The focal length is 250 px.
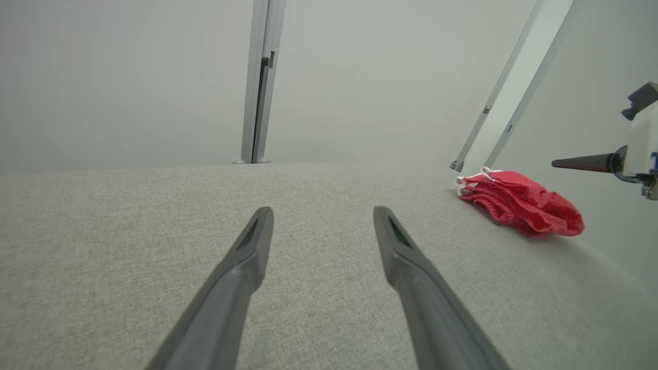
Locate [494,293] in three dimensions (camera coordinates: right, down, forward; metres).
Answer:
(0.154, 0.090, 0.230)

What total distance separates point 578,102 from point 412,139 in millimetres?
558

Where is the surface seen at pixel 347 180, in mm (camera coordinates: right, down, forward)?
(28, -24, 377)

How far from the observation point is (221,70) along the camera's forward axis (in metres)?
0.517

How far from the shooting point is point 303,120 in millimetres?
693

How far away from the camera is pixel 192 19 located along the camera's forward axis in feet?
1.464

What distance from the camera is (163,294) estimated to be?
15.5cm

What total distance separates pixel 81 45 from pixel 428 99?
0.927 m

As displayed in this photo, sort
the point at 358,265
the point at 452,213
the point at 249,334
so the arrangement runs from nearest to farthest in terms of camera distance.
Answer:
1. the point at 249,334
2. the point at 358,265
3. the point at 452,213

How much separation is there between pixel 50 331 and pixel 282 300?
0.407 ft

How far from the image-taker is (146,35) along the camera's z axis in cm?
42.4

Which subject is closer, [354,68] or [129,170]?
[129,170]

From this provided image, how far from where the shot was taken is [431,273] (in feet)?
0.236

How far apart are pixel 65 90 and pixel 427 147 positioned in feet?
3.540

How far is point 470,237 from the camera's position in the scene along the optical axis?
311 mm

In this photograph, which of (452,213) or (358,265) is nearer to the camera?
(358,265)

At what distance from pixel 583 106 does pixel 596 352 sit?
3.181 feet

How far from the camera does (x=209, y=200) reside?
0.253m

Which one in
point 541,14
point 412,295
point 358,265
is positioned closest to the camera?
point 412,295

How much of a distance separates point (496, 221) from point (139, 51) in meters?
0.654

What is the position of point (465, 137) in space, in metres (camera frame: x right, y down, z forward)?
(0.637, -0.276, 1.163)

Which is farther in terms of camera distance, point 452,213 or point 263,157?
point 263,157

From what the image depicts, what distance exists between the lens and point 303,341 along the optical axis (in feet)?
0.499
